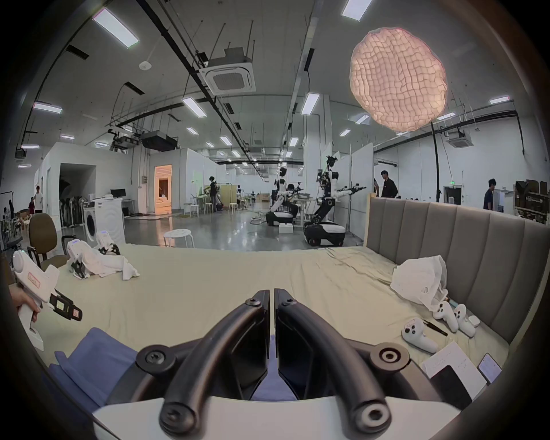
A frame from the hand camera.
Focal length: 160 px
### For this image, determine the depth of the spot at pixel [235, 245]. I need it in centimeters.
Around 274 centimeters.

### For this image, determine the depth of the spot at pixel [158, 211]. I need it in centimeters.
Around 606 centimeters.

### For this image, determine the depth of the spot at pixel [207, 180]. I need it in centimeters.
Around 692 centimeters.

